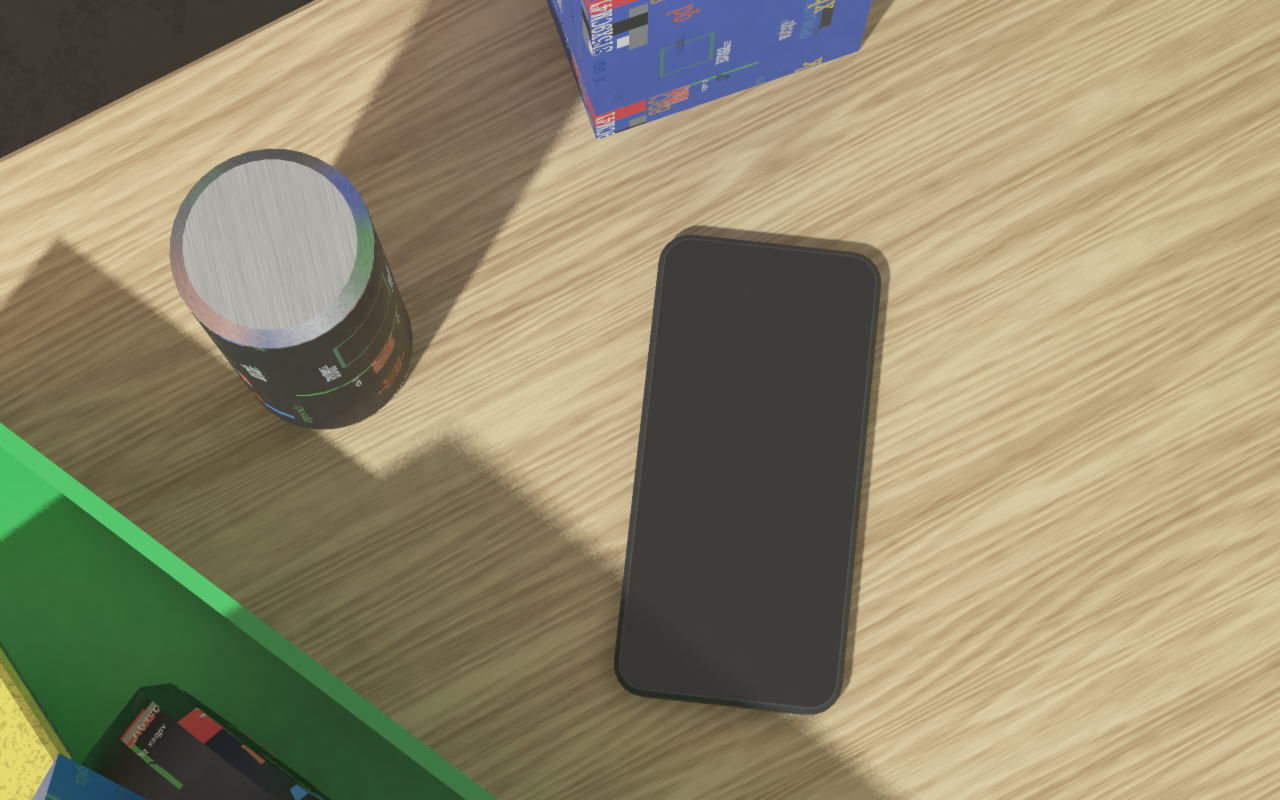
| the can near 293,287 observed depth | 0.71 m. |
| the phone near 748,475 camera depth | 0.83 m. |
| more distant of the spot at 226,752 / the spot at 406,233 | The spot at 406,233. |
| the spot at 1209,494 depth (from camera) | 0.84 m. |
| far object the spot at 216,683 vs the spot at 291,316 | The spot at 216,683. |
